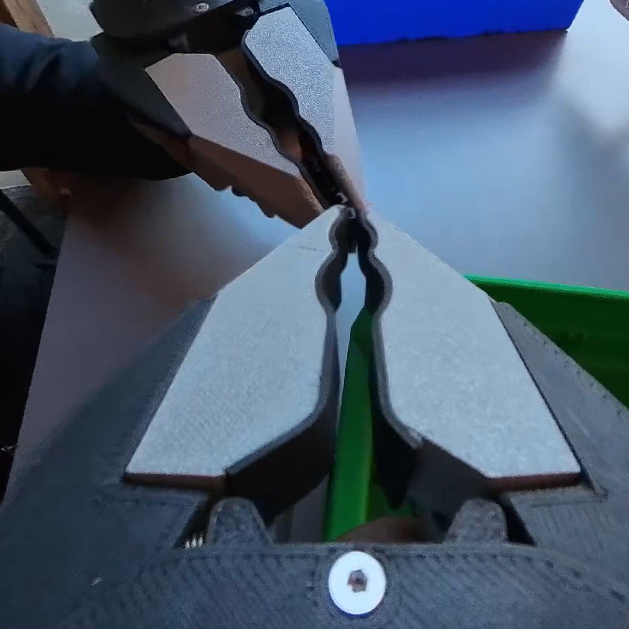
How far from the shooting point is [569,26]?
448 millimetres

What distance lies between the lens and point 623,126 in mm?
378

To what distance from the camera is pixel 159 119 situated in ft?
0.550

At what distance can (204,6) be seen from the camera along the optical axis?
181 millimetres

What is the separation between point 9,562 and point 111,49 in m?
0.188

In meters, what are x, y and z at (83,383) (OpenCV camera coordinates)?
(-0.132, 0.036, 0.296)

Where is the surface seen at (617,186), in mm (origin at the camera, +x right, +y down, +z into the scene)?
(242, -103, 347)

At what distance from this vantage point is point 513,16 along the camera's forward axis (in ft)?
1.415

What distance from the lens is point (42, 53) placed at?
32.9cm

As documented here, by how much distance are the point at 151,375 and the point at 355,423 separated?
0.495ft

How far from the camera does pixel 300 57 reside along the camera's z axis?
169 millimetres

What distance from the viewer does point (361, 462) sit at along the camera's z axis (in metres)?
0.217

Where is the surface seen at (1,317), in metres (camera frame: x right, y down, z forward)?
(-0.299, -0.004, 0.491)

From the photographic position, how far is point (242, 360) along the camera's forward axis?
0.085 meters
